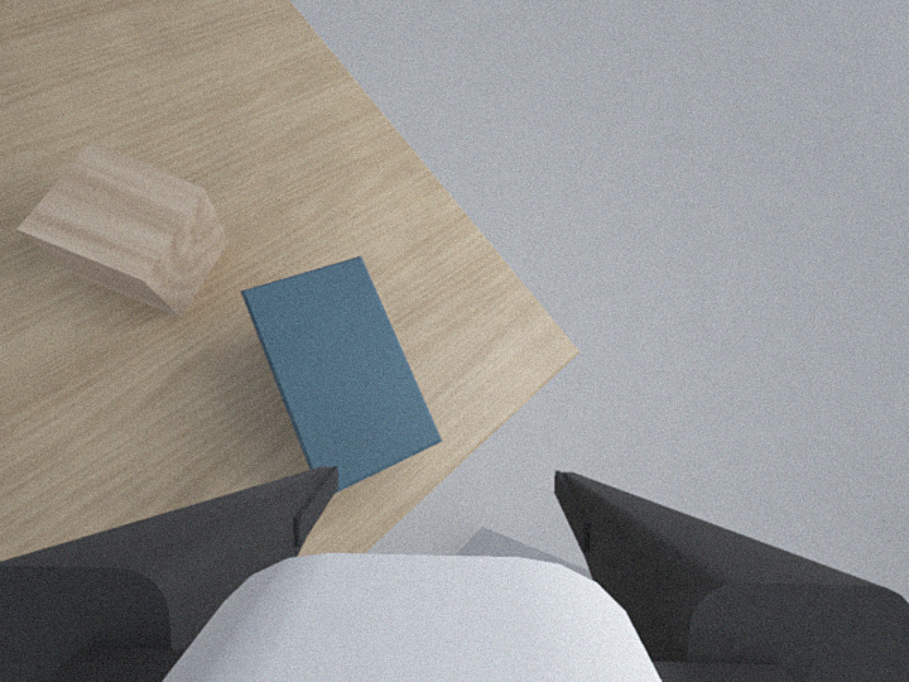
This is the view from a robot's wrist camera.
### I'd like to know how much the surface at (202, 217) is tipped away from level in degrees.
90

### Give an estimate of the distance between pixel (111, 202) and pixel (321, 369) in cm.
10.5

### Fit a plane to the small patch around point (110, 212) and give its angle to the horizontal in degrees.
0

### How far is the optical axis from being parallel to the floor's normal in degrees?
22

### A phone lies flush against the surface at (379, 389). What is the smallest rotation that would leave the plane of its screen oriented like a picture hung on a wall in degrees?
90

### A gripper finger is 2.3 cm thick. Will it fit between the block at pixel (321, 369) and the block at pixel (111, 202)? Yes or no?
Yes.

